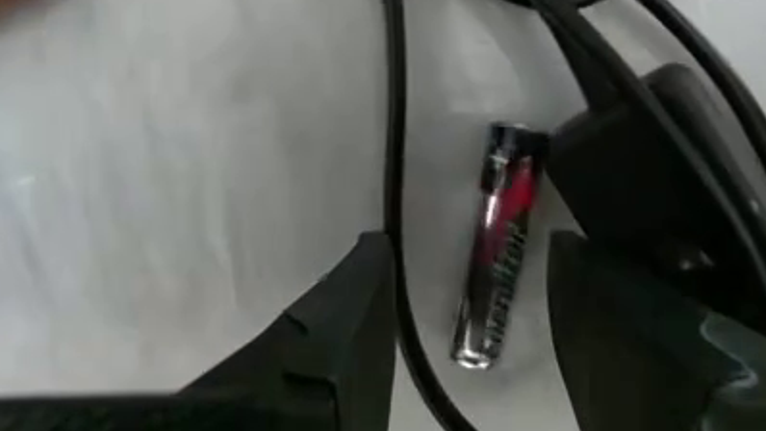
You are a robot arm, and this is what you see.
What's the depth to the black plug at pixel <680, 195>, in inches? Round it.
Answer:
4 in
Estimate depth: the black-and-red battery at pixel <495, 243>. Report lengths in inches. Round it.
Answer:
5 in
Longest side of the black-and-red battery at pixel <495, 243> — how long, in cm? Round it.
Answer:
5 cm
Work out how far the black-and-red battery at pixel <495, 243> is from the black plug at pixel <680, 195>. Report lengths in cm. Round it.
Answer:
3 cm
